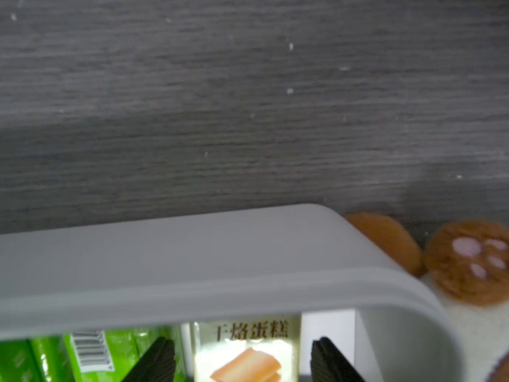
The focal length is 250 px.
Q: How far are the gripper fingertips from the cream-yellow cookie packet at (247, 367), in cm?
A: 1.5
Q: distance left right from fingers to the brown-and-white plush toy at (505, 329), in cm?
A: right 8.2
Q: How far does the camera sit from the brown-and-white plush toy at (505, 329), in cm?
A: 8.0
